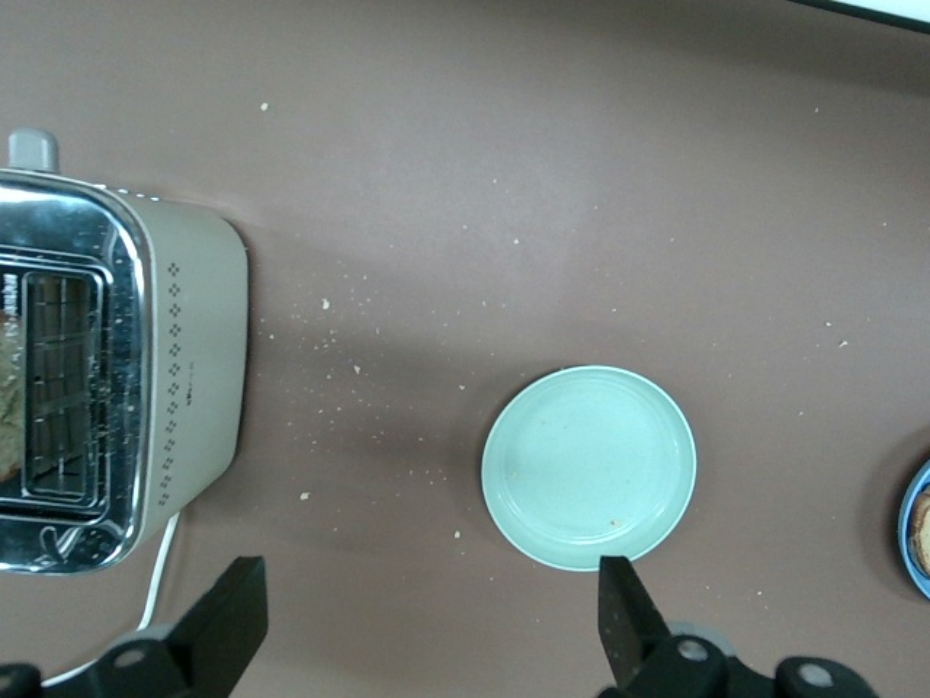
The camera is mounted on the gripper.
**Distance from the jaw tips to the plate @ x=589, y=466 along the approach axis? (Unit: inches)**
14.4

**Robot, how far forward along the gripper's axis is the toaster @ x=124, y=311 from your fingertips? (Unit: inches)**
6.7

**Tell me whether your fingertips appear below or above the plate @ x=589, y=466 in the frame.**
below

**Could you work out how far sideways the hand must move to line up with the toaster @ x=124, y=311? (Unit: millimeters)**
193 left

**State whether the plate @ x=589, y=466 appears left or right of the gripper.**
right

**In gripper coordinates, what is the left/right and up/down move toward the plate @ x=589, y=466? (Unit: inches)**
4.9 right and 3.0 down

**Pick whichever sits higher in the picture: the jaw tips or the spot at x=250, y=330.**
the spot at x=250, y=330

